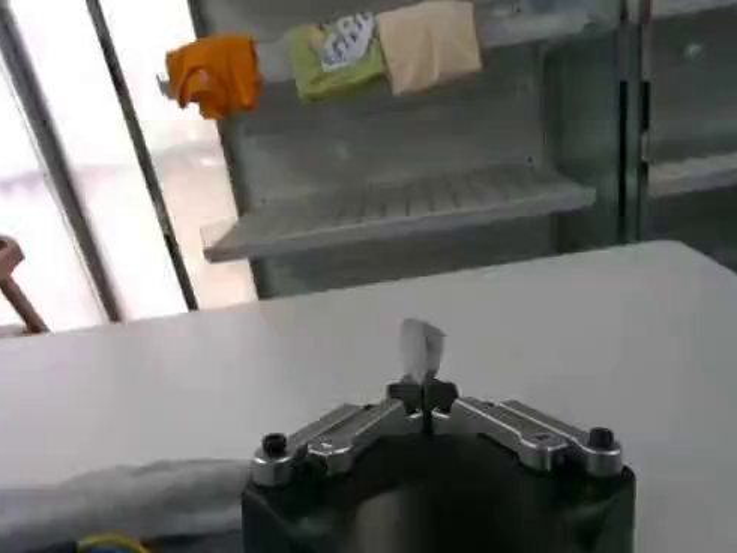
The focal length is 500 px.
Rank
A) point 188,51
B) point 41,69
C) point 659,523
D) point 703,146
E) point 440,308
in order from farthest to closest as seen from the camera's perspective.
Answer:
point 41,69
point 703,146
point 188,51
point 440,308
point 659,523

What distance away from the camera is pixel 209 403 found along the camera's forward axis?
0.428 meters

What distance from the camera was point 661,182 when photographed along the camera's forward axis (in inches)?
41.96

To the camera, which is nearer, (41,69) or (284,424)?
(284,424)

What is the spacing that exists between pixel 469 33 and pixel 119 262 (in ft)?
4.962

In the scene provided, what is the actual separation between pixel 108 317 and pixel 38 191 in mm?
509

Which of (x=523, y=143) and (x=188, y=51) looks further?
(x=523, y=143)

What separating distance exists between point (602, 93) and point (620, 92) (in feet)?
0.268

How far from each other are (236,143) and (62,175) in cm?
75.9

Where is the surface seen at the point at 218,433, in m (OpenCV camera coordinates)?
(-0.113, 0.119, 0.386)

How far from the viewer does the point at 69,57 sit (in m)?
1.676

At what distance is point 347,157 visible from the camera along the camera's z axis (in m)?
1.460

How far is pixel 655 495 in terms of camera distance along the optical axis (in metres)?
0.251

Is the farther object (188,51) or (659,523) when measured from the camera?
(188,51)

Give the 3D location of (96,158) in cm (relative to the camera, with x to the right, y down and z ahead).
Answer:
(-92.5, -40.2, 178.0)

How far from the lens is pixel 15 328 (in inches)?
65.62

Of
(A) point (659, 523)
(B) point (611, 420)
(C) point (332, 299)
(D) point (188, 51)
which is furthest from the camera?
(D) point (188, 51)

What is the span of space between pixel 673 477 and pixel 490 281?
12.59 inches

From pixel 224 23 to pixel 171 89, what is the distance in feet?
1.417

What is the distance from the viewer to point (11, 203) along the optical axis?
1902 millimetres

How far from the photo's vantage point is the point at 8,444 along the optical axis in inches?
16.93

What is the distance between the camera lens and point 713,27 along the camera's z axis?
1.268 metres

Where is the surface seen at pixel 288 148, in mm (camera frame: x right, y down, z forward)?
(-226, -369, 1466)
